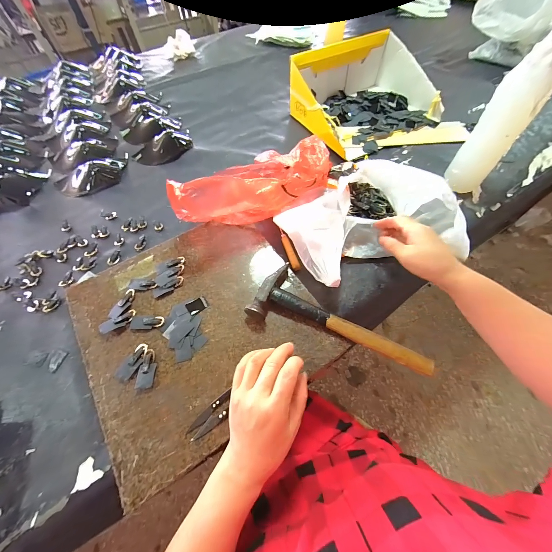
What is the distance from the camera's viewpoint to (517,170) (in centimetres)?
49.4

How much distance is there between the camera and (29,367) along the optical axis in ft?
1.05

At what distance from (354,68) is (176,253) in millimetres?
672

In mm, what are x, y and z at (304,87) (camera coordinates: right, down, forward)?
(62, -413, 527)

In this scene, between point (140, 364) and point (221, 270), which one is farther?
point (221, 270)

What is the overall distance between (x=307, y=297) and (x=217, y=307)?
0.13 m

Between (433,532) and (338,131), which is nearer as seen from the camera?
(433,532)

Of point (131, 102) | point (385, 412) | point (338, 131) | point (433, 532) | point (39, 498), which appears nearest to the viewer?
point (433, 532)

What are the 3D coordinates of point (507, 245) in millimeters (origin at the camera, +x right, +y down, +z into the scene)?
(1366, -179, 1420)

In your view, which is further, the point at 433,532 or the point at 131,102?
the point at 131,102

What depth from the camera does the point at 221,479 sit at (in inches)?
8.72

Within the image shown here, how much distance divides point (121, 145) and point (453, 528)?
810mm

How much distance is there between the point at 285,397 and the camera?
21.7 centimetres

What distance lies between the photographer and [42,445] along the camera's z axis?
28.0 centimetres

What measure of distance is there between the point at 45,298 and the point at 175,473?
31.7 centimetres

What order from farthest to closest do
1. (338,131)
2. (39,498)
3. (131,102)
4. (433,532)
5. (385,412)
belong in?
(385,412) → (131,102) → (338,131) → (39,498) → (433,532)

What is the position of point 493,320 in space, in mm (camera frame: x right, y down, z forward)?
(246, 50, 272)

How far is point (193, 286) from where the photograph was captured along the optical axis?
355mm

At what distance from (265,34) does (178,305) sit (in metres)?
1.09

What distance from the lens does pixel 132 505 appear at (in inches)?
9.47

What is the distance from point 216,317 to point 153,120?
1.730 ft

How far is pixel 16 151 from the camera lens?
55.8 centimetres

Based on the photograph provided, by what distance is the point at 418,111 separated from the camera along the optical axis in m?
0.61
